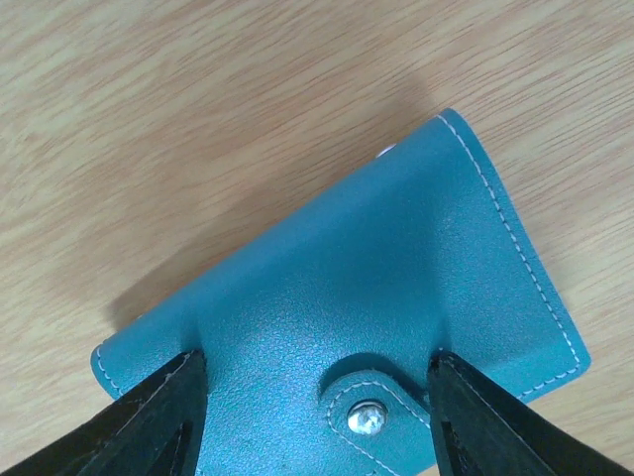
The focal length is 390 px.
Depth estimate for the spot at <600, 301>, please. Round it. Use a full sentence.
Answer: The depth of the spot at <600, 301> is 4 in.
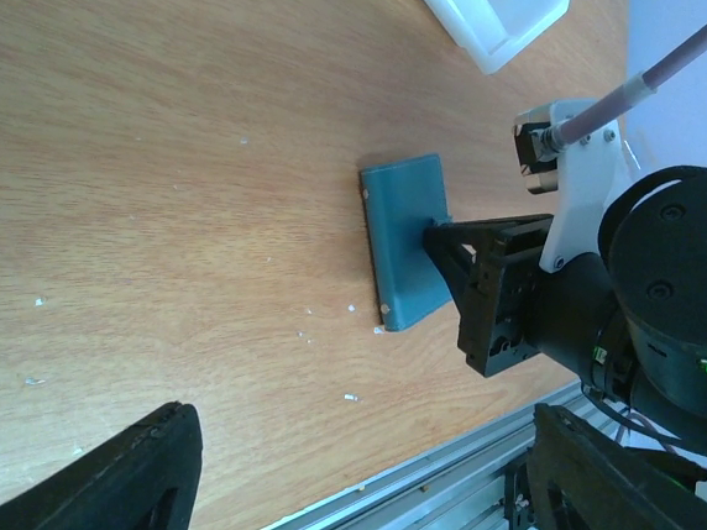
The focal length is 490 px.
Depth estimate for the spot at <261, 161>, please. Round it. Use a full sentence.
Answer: The depth of the spot at <261, 161> is 10 in.
